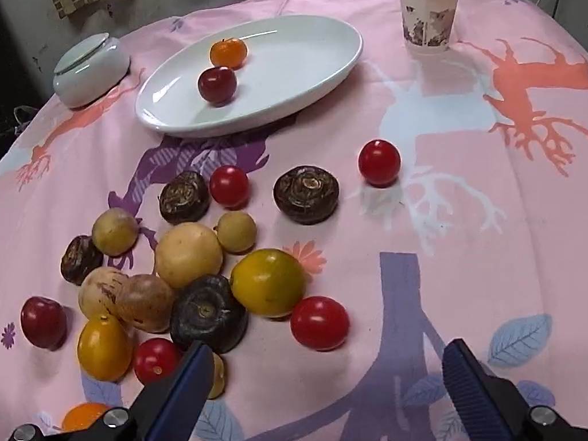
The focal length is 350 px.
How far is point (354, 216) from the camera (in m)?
0.238
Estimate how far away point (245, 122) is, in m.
0.273
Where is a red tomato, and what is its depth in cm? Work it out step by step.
Position in the image: (318, 323)
Edge pixels: (291, 312), (348, 335)
Size in the image = sqrt((348 - 291)**2 + (335 - 312)**2) = 61 px
True size ~ 3.2 cm
Depth = focal length * true size / size in the image = 350 * 3.2 / 61 = 18.4 cm
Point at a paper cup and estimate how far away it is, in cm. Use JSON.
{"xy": [428, 12], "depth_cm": 29.8}
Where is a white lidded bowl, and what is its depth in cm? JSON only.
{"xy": [90, 69], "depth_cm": 38.8}
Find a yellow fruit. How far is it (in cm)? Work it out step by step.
Position in the image: (268, 283)
Edge pixels: (248, 310), (289, 253)
Size in the image = sqrt((289 - 248)**2 + (310 - 253)**2) = 70 px
True size ~ 3.8 cm
Depth = focal length * true size / size in the image = 350 * 3.8 / 70 = 19.0 cm
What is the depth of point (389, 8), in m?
0.417
